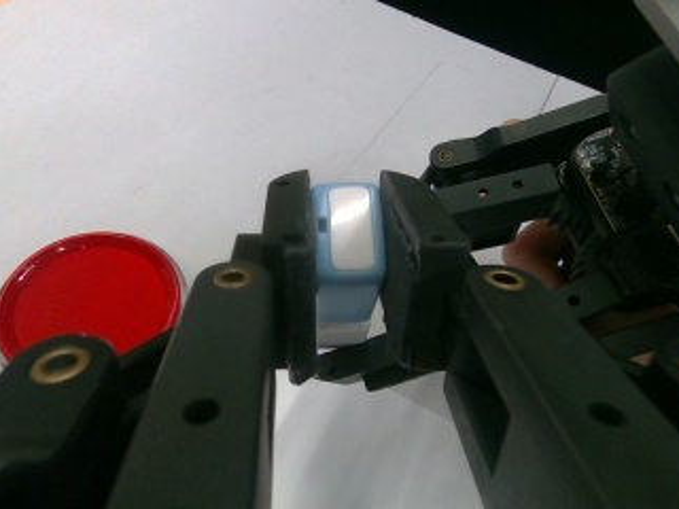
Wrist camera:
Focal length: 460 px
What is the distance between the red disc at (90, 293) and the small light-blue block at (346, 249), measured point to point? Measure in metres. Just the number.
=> 0.144
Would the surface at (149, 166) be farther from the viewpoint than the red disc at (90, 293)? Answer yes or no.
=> Yes.
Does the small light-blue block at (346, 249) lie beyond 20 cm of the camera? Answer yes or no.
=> No.
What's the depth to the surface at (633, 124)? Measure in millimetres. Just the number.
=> 125
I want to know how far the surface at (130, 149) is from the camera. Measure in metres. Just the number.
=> 0.268
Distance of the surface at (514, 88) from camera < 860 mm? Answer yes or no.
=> Yes.
